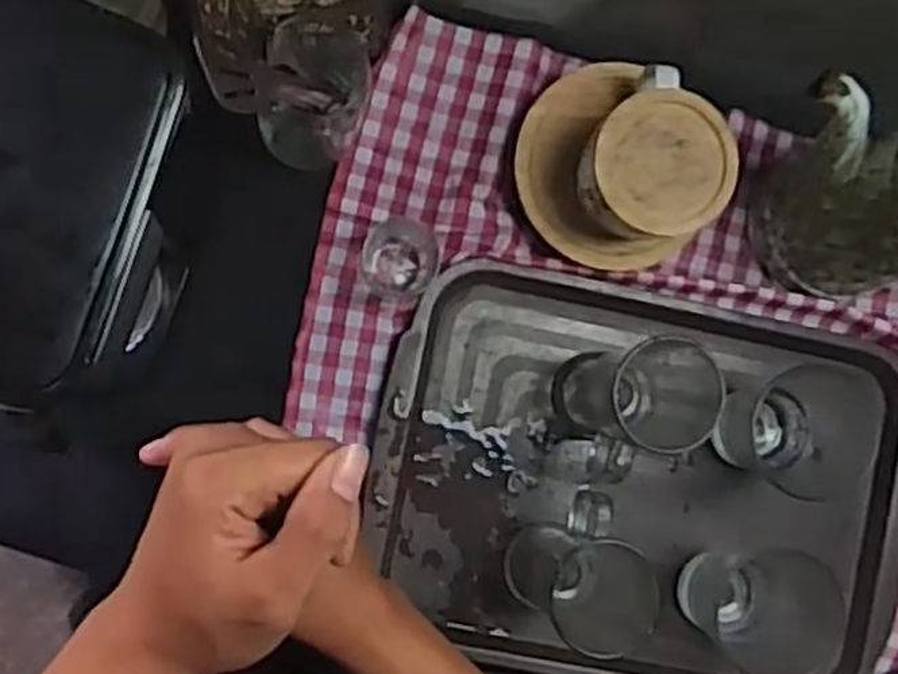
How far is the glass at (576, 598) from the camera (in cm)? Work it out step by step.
Edges: (506, 586), (659, 586)
Actual size: about 11.0 cm
Size in the image = 659 - 506 = 153 px
Focal length: about 930 px
Distance = focal length * actual size / size in the image = 930 * 11.0 / 153 = 66.9 cm
